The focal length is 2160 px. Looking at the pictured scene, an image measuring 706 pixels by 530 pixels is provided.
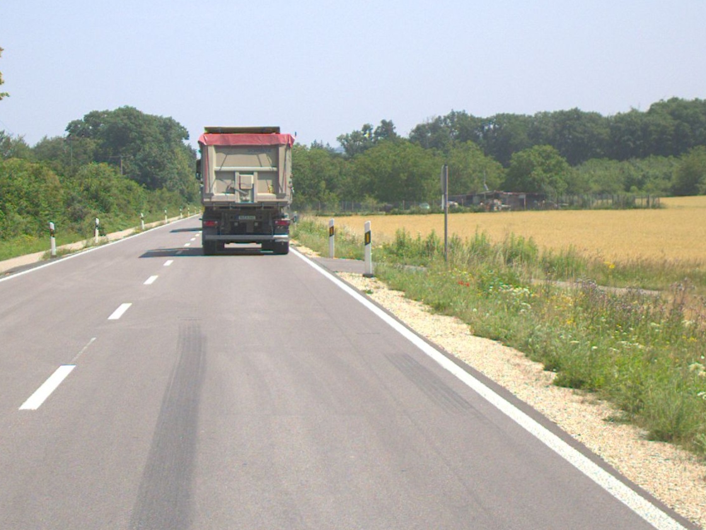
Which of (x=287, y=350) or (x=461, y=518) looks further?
(x=287, y=350)

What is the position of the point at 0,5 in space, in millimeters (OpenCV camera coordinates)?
(-12197, -8942, 74333)

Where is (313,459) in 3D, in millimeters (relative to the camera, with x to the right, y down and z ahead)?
(-233, 1142, 12793)

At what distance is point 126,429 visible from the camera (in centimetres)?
1429

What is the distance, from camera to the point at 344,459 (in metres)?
12.8

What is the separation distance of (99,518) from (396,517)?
1.43 m

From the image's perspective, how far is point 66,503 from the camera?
10821 millimetres

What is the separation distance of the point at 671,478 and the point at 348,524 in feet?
9.37

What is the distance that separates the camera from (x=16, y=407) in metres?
15.9

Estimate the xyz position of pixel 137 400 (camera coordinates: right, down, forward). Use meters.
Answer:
(-1.64, 1.02, 16.35)

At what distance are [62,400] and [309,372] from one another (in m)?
3.34

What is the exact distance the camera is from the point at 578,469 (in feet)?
40.7

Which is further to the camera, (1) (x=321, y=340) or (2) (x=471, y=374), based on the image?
(1) (x=321, y=340)

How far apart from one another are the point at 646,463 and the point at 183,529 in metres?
4.17

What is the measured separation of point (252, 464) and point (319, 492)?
1401mm

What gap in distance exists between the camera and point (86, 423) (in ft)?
48.0

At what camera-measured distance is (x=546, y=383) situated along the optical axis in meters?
18.9

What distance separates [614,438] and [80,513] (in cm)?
517

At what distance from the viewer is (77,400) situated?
16.3m

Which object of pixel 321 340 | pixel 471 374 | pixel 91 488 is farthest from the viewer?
pixel 321 340

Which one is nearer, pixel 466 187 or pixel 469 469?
pixel 469 469

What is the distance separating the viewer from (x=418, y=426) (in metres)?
14.7

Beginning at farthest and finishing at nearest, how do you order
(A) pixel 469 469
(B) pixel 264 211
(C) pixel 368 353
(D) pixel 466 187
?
(B) pixel 264 211 > (D) pixel 466 187 > (C) pixel 368 353 > (A) pixel 469 469
